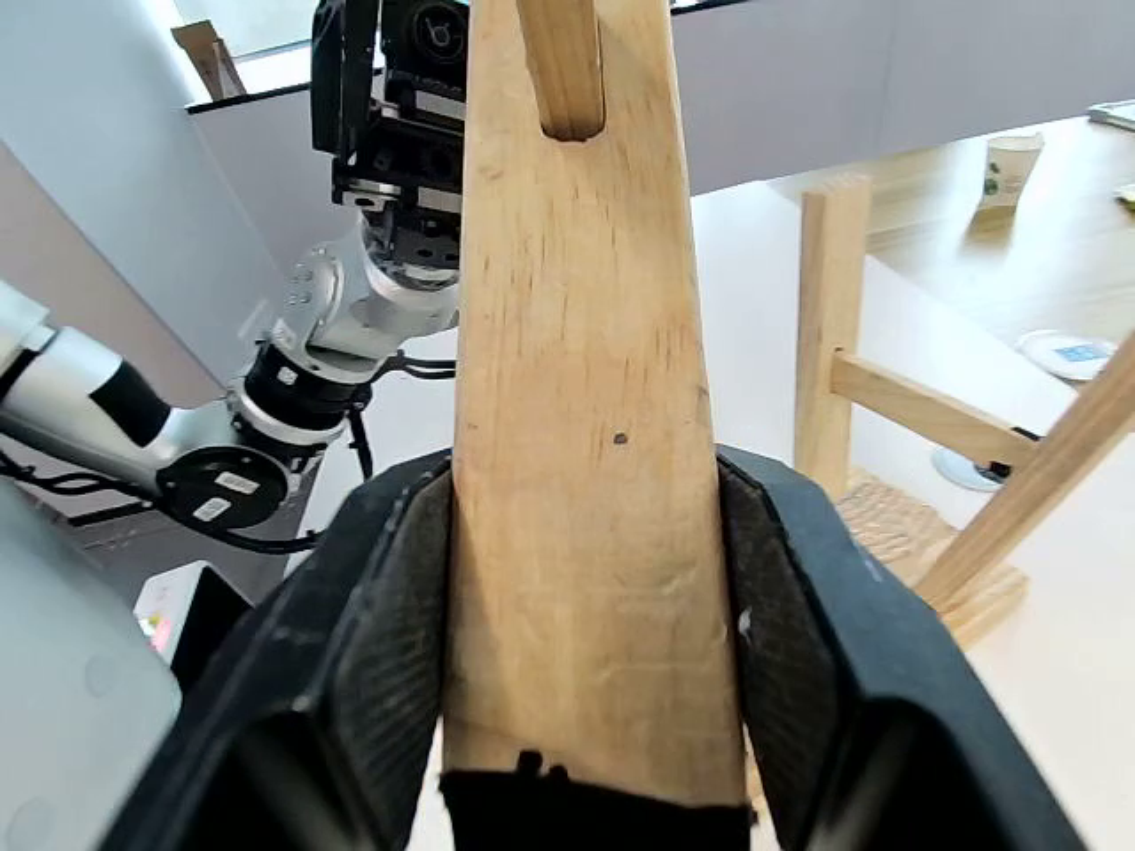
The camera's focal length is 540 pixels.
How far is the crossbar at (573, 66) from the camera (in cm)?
9.1
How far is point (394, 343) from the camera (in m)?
0.317
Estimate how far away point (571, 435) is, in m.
0.087
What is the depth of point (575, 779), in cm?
7.1
